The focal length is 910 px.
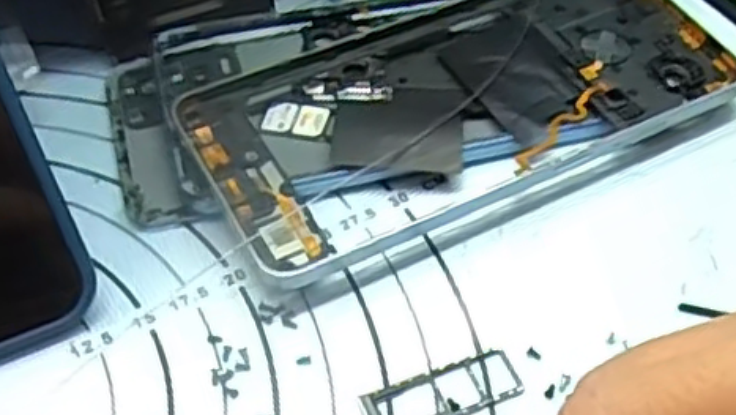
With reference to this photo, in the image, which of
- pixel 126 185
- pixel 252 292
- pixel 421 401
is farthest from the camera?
pixel 126 185

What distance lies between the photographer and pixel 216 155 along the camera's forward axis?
264 mm

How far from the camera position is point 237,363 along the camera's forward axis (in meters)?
0.230

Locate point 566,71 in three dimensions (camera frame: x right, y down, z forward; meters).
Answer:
(0.062, -0.042, 0.285)

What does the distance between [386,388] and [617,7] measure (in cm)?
15.8

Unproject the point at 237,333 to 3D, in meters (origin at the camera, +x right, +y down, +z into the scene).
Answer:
(-0.034, 0.033, 0.236)

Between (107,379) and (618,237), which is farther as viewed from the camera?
(618,237)

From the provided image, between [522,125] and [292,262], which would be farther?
[522,125]

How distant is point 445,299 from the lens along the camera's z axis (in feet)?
0.790

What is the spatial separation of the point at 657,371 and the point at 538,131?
0.465ft

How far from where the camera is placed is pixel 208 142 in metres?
0.267

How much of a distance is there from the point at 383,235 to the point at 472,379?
53 mm

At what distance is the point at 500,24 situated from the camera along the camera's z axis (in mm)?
300

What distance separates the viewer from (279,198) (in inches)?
10.04

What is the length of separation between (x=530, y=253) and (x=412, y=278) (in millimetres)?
34

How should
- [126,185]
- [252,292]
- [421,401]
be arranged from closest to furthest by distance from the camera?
[421,401], [252,292], [126,185]

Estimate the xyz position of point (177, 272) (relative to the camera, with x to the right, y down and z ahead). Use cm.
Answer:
(-5.1, 1.8, 25.1)

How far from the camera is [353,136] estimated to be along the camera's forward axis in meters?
0.272

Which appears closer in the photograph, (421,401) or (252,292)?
(421,401)

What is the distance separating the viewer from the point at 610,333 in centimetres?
22.9

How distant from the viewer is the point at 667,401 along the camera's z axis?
13.2cm

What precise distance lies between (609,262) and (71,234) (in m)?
0.141
